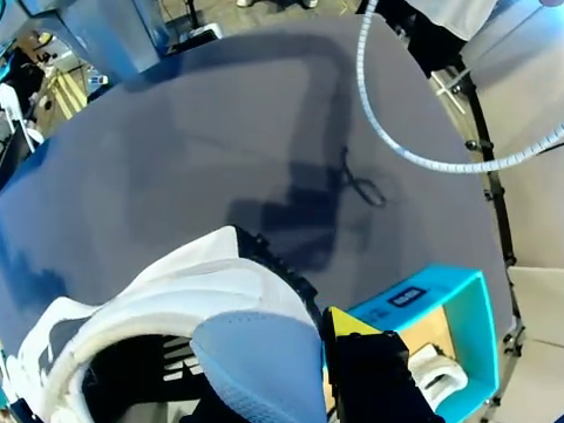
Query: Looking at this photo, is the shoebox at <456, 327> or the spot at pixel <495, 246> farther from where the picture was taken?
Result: The more distant is the spot at pixel <495, 246>.
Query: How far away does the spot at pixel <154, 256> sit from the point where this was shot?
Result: I'd say 404 mm.
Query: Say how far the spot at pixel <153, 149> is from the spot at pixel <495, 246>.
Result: It comes to 796 mm.
